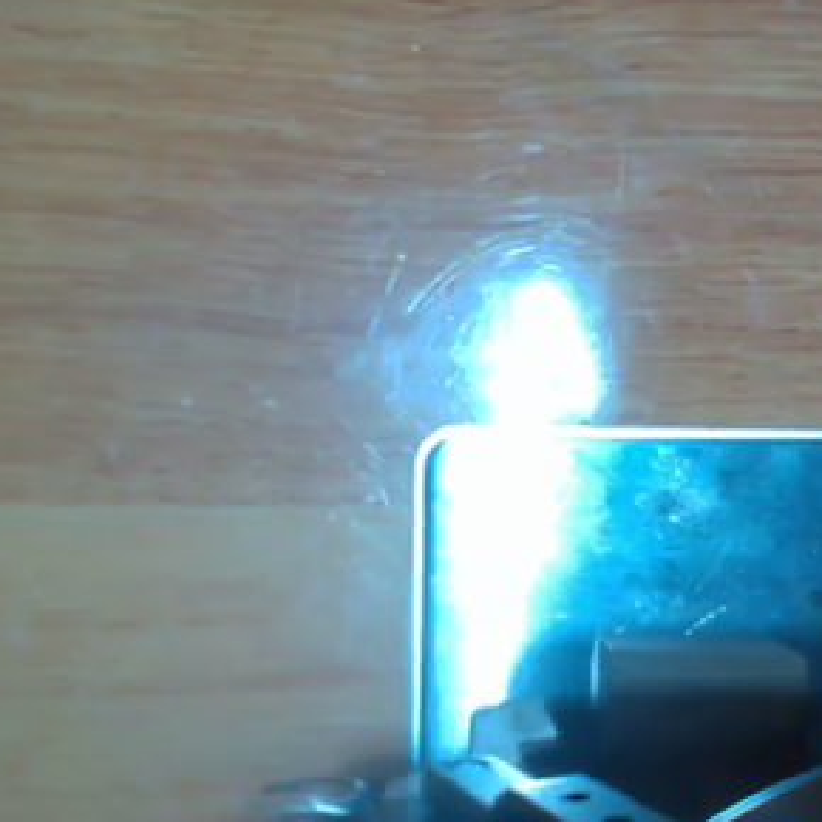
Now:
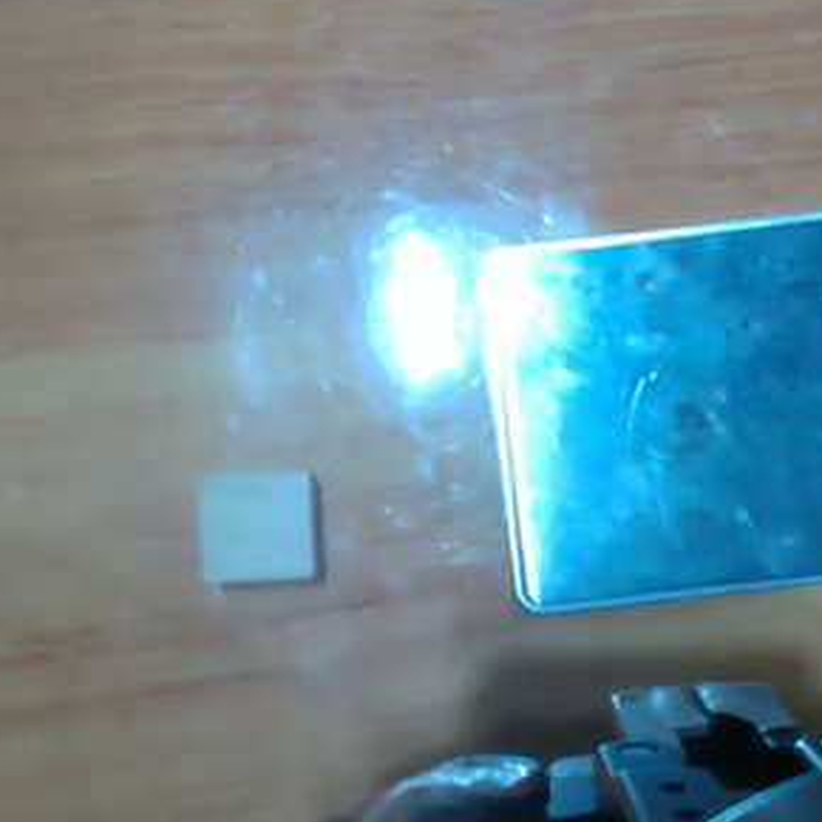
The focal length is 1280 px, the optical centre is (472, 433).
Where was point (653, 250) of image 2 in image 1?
[688, 458]
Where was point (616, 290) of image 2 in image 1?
[622, 516]
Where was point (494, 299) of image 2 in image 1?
[436, 498]
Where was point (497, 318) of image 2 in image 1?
[434, 532]
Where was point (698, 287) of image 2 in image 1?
[752, 527]
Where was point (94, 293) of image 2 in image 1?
out of view
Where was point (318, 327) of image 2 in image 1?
[171, 502]
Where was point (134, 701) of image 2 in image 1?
out of view
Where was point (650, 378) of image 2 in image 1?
hidden
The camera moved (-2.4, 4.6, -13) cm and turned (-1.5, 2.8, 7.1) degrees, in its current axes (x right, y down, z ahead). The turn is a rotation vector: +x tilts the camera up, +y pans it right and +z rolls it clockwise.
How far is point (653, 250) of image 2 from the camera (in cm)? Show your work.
Same point in image 1: (688, 458)
Lens distortion: small
Corrected for the turn = (688, 458) rotated by (1.5, -2.8, -7.1) degrees = (624, 402)
Parallax in y = 402 - 250 = 152 px
Pixels from centre = 402 - 433 = -31 px
Depth = (focal length * move down - pixels from centre * move ahead) / parallax = (1280 * 4.6 - (-31) * (-13)) / 152 = (5888 - 403) / 152 = 5485 / 152 = 36.1 cm
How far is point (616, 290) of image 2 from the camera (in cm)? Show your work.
Same point in image 1: (622, 516)
Lens distortion: small
Corrected for the turn = (622, 516) rotated by (1.5, -2.8, -7.1) degrees = (566, 467)
Parallax in y = 467 - 290 = 177 px
Pixels from centre = 467 - 433 = 34 px
Depth = (focal length * move down - pixels from centre * move ahead) / parallax = (1280 * 4.6 - 34 * (-13)) / 177 = (5888 - (-442)) / 177 = 6330 / 177 = 35.8 cm
